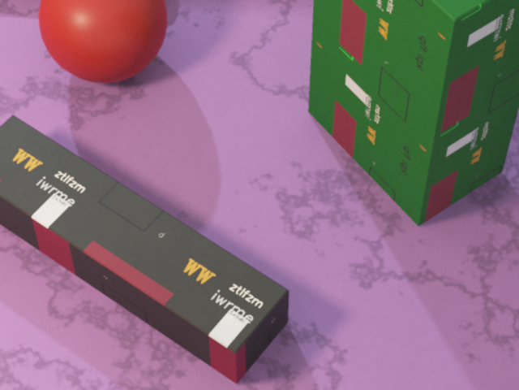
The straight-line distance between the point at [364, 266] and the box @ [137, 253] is 5.0 in.
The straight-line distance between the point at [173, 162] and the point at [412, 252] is 5.9 in.
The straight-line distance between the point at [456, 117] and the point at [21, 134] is 9.5 in.
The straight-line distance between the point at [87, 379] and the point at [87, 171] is 4.5 in.
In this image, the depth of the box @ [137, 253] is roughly 27.7 in.
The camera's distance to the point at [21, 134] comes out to 29.5 in.
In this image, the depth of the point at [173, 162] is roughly 30.8 in.
